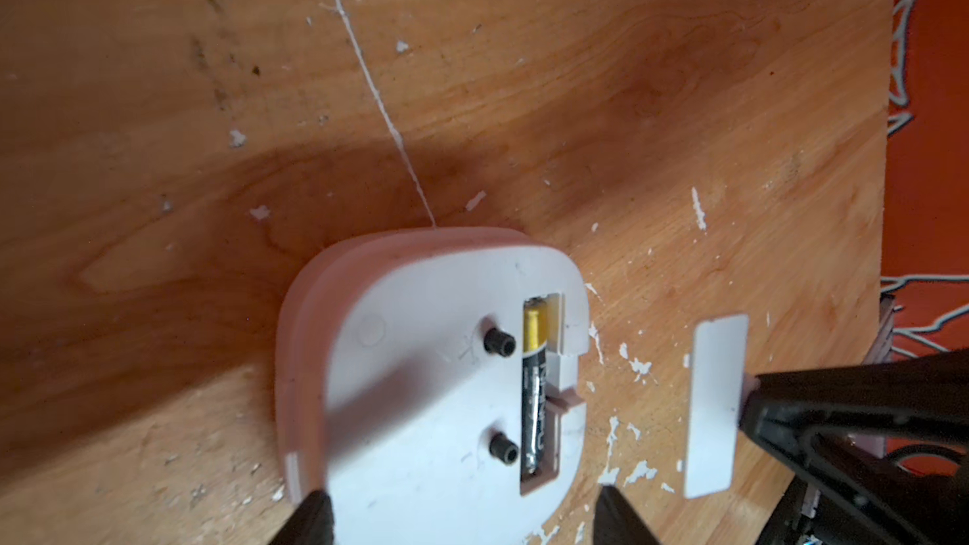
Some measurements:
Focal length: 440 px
TCP correction for the battery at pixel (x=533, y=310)	right 2.0 centimeters, up 1.9 centimeters
TCP to the battery along tool axis	4.5 centimeters
